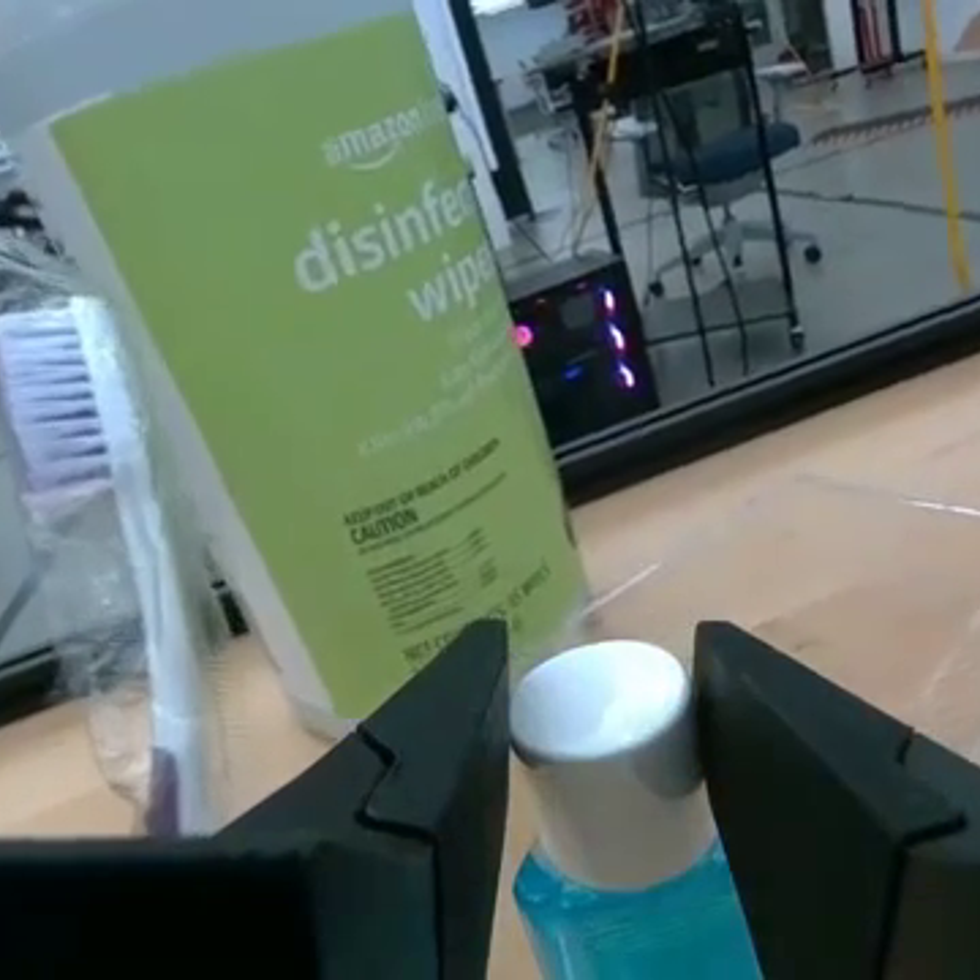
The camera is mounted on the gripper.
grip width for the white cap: 0.019 m.
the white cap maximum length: 0.029 m.
